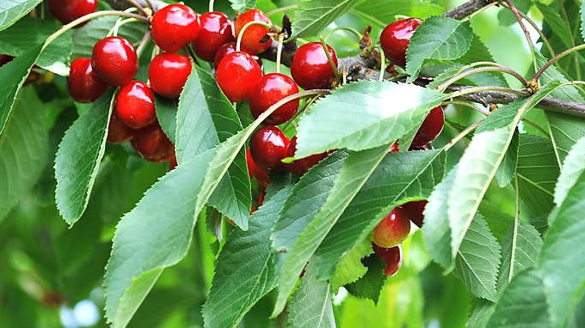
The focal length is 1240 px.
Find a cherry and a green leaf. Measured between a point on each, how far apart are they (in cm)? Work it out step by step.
Cherry: pixel (238, 75), depth ≈ 51.1 cm
Green leaf: pixel (207, 135), depth ≈ 50.3 cm
Gap across the image ≈ 2.7 cm
Depth gap = 51.1 − 50.3 = 0.8 cm
Distance = √(gap across the image² + depth gap²) = √(2.7² + 0.8²) = 2.8 cm
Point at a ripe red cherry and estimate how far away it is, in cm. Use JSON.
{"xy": [274, 95], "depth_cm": 50.3}
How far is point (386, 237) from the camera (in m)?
0.47
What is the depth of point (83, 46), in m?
0.59
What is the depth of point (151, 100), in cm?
53.2
